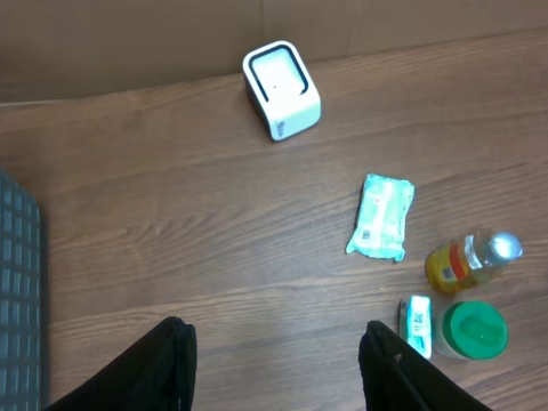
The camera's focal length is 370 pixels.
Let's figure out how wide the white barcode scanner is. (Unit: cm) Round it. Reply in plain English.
Maybe 9 cm.

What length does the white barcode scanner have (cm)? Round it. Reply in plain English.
I'd guess 14 cm.

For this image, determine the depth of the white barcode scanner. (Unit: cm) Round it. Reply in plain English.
About 56 cm.

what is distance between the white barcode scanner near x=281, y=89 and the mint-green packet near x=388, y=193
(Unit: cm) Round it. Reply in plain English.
Best guess: 22 cm.

